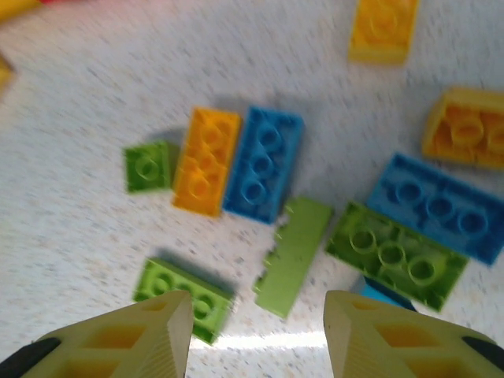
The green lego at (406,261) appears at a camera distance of 15.8 centimeters.
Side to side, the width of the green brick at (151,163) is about 3.4 centimeters.
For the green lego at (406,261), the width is 3.2 centimeters.
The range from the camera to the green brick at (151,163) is 19.9 centimeters.
